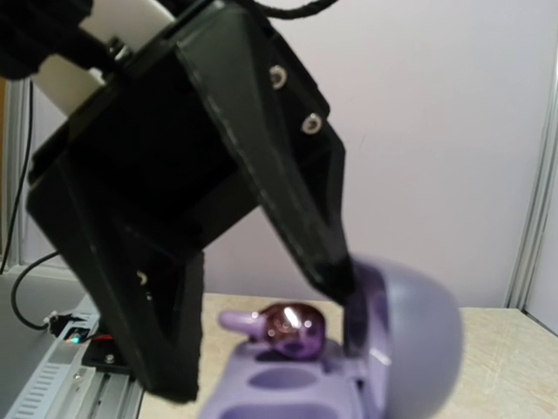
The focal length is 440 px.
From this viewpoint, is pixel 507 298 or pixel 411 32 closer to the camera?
pixel 411 32

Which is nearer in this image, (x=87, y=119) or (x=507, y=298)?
(x=87, y=119)

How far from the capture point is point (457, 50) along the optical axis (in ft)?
2.559

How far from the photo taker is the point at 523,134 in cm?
83.8

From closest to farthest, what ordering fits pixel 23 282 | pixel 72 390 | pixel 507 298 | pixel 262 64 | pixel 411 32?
pixel 262 64
pixel 72 390
pixel 23 282
pixel 411 32
pixel 507 298

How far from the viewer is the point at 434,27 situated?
765 mm

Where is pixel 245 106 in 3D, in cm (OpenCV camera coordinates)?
(-0.7, -2.4, 10.3)

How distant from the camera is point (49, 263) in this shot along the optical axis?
763mm

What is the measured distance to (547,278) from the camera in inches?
33.03

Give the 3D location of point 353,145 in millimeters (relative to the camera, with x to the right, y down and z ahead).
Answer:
(143, -116, 794)

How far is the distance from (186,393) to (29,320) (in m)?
0.580

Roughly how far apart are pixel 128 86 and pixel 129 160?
2.6 centimetres

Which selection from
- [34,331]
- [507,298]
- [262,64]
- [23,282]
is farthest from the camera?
[507,298]

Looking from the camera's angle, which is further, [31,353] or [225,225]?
[31,353]

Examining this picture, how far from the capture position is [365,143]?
797 millimetres

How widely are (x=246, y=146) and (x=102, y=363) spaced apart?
0.477 meters

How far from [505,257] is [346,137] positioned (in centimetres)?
45.0

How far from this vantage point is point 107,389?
45.9cm

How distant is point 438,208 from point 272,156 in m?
0.815

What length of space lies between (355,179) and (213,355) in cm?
41.4

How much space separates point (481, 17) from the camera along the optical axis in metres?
0.770

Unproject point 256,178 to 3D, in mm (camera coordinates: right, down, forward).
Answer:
(-4, -7, 97)

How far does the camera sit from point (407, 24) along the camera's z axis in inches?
29.84
